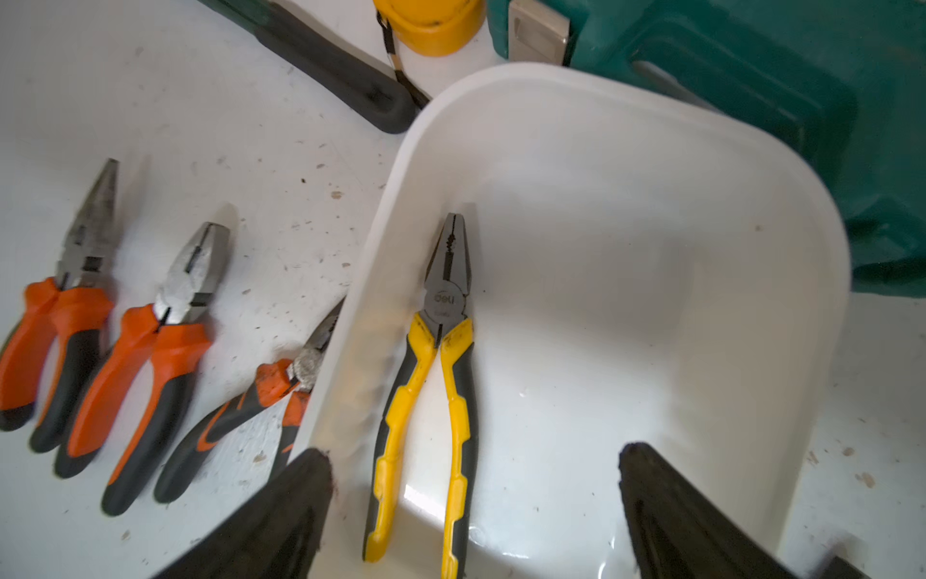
end effector line-up move for the white storage box at (660, 254):
Right by 10.3 centimeters; up by 2.2 centimeters
the white storage box at (660, 254) z-depth:
17.7 centimeters
